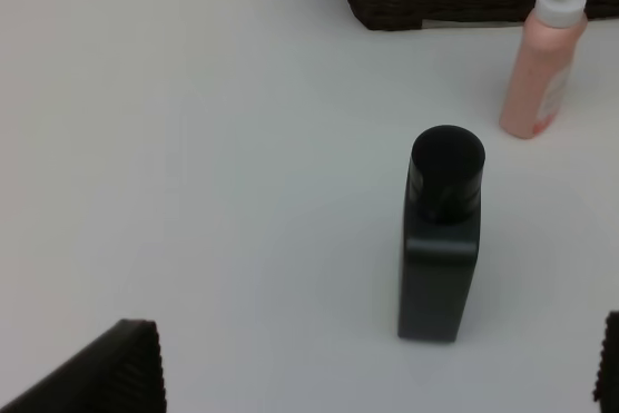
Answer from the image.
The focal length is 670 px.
- Forward distance along the gripper's pointing direction, fingertips to the pink bottle at <554, 26> (millimeters)? Leave out the unit.
= 282
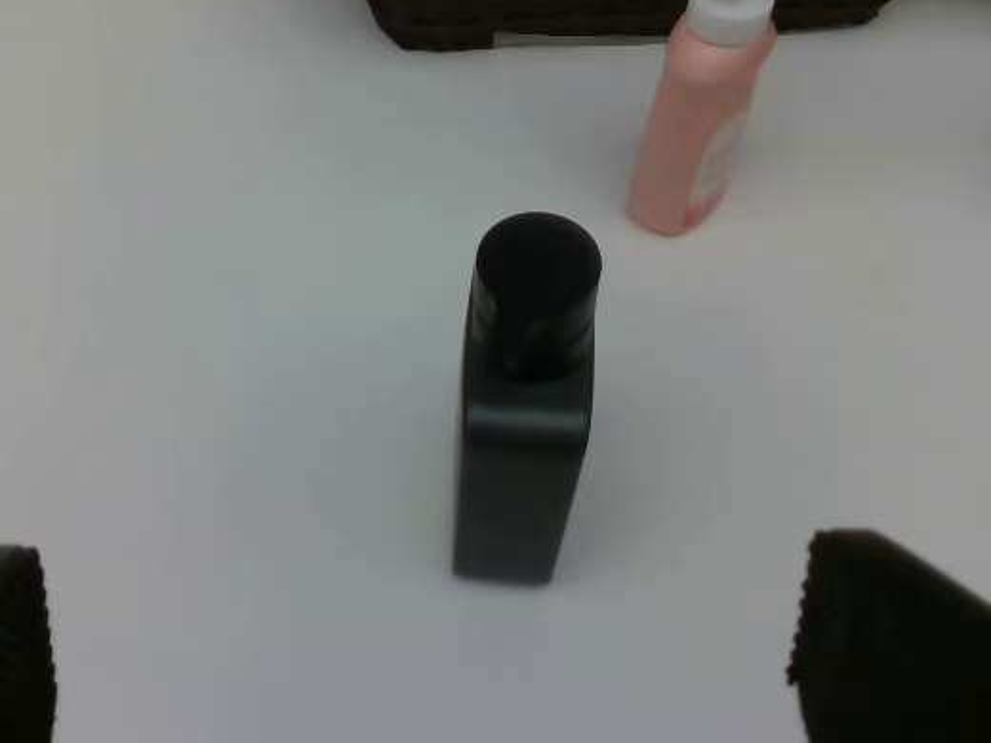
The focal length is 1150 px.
- Forward distance along the gripper's pointing direction, fingertips to the bottle at <721, 42> (millimeters)? Leave out the unit.
= 283
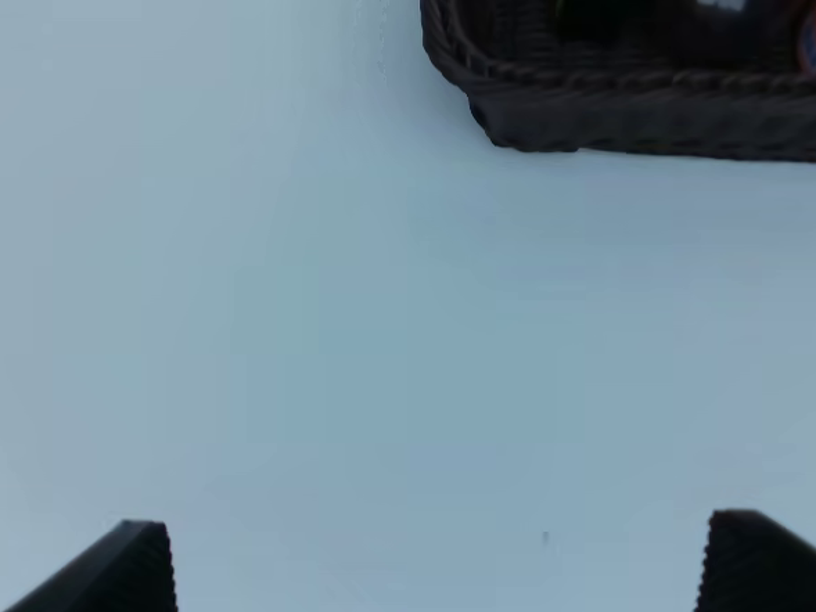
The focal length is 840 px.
- Forward distance along the gripper's pointing direction, fingertips to the brown basket at <543, 96> (millimeters)? Leave out the unit.
= 253
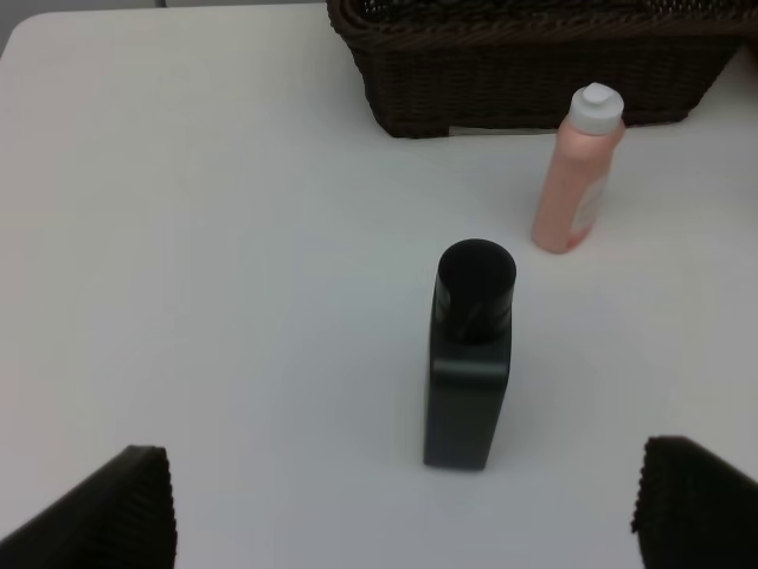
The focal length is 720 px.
- Forward distance along the gripper's pointing direction, fingertips to the pink bottle at <590, 130> (millimeters)? Leave out the unit.
= 281
